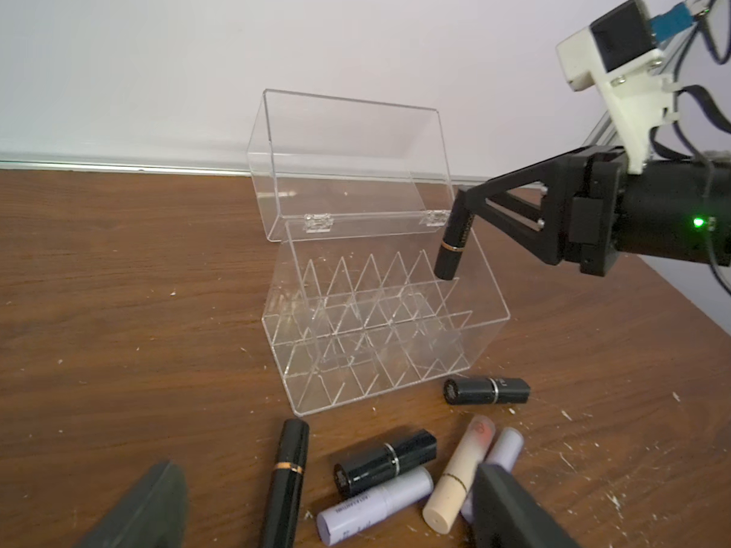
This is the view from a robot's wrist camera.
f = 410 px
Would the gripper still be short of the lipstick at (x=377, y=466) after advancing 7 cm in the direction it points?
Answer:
yes
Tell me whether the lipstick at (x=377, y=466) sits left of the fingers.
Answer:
no
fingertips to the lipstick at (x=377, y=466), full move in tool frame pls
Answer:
right by 3.5 cm, down by 15.7 cm, forward by 11.4 cm
